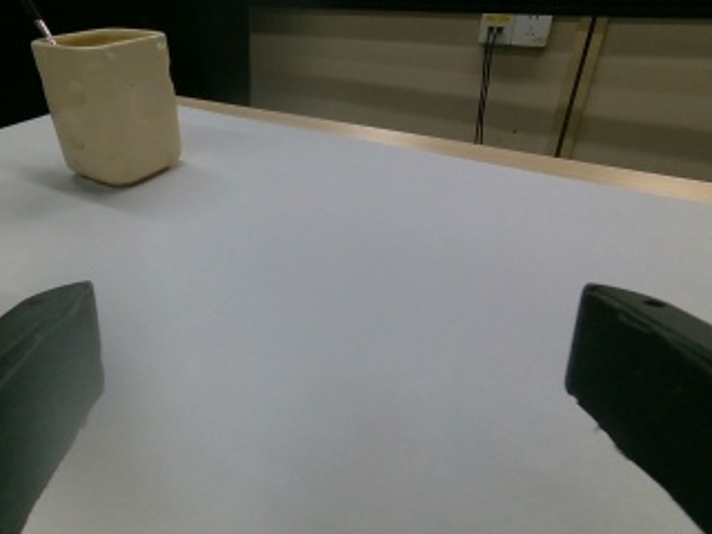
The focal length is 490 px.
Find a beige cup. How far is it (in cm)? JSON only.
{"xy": [103, 65], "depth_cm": 34.2}
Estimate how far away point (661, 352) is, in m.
0.070
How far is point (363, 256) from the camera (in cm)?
29.3
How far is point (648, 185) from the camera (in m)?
0.403
